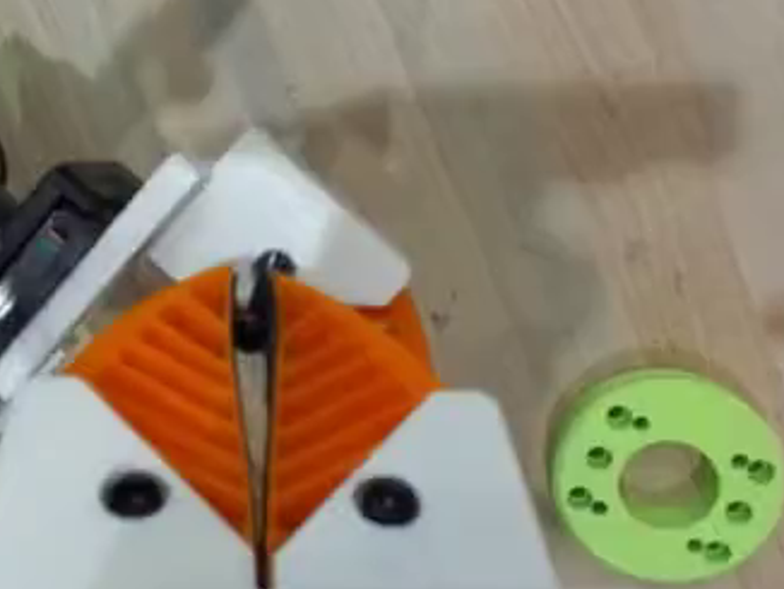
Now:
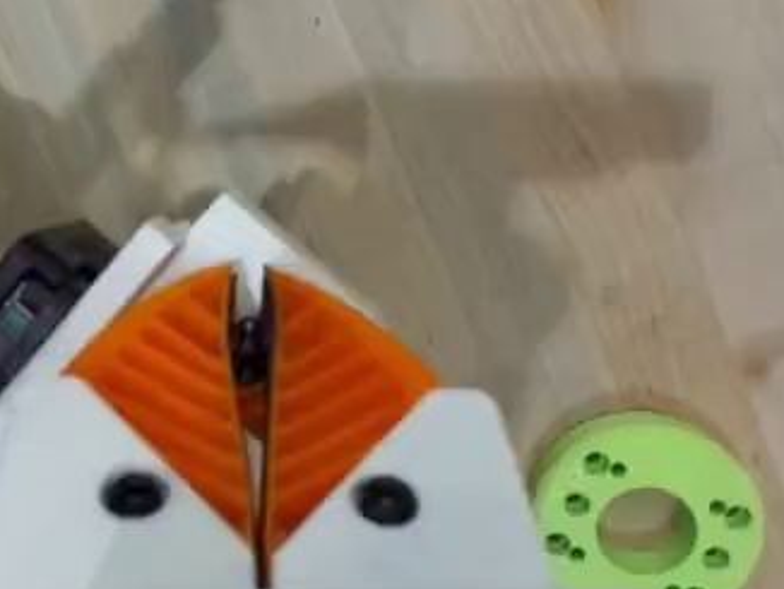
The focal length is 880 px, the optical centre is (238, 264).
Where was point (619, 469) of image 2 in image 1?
[642, 424]
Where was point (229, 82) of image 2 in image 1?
[257, 43]
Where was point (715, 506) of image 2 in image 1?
[738, 460]
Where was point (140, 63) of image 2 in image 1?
[170, 24]
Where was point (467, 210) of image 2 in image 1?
[491, 167]
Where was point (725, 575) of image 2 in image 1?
[747, 530]
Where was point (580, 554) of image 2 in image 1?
[602, 507]
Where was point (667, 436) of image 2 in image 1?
[690, 390]
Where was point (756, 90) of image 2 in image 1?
[781, 45]
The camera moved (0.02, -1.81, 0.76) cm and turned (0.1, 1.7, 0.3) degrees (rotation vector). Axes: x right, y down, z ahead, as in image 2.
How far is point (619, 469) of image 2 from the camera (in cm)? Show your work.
In image 1: (642, 424)
Lens distortion: small
Without the rotation = (642, 424) rotated by (-0.1, -1.7, -0.3) degrees = (612, 421)
Parallax in y = 421 − 469 = -48 px
Pixels from centre = 421 − 264 = 157 px
Depth = (focal length × move down − pixels from centre × move ahead) / parallax = (880 × (-1.81) − 157 × 0.76) / (-48) = (-1592.8 − 119.32) / (-48) = -1712.12 / (-48) = 35.7 cm
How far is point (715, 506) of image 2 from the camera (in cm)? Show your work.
In image 1: (738, 460)
Lens distortion: small
Without the rotation = (738, 460) rotated by (-0.1, -1.7, -0.3) degrees = (705, 456)
Parallax in y = 456 − 506 = -50 px
Pixels from centre = 456 − 264 = 192 px
Depth = (focal length × move down − pixels from centre × move ahead) / parallax = (880 × (-1.81) − 192 × 0.76) / (-50) = (-1592.8 − 145.92) / (-50) = -1738.72 / (-50) = 34.8 cm
